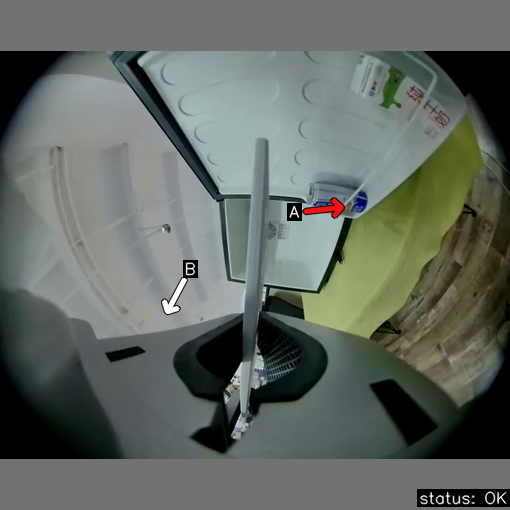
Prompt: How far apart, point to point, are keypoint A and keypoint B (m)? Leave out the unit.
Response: 4.10

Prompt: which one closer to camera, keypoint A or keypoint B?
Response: keypoint A

